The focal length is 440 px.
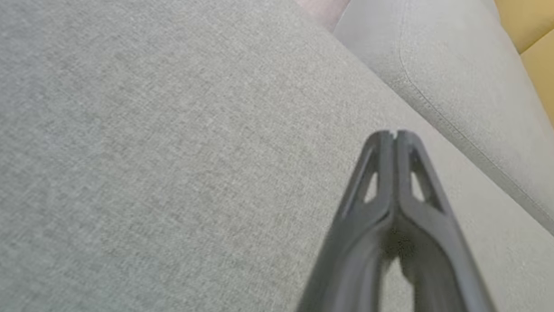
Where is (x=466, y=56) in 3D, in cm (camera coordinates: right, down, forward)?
(32.9, -17.4, 72.2)

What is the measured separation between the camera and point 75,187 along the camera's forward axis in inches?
6.80

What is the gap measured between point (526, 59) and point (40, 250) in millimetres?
1631

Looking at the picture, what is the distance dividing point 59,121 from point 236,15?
15.1 centimetres

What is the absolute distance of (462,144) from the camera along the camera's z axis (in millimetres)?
596

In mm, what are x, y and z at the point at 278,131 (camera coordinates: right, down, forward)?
(1, -14, 252)

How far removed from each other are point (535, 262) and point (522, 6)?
1705mm

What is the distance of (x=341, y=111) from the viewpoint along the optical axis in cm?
30.9

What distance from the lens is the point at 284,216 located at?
21.9cm

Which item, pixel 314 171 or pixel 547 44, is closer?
pixel 314 171

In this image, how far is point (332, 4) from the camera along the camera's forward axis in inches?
56.56

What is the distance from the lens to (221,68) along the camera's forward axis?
25.5 cm

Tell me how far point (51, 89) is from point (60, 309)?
0.081 m

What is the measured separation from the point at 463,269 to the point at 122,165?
14.9cm

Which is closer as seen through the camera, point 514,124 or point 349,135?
point 349,135

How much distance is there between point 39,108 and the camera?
0.181m

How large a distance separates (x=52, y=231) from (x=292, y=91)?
158mm

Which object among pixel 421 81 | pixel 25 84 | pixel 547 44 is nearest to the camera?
pixel 25 84

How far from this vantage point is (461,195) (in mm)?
349

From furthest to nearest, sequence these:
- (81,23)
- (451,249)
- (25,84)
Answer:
(81,23)
(25,84)
(451,249)

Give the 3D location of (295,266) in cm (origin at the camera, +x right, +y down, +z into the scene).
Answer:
(0.9, 4.9, 20.7)

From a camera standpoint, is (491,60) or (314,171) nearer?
(314,171)

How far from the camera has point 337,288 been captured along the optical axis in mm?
68
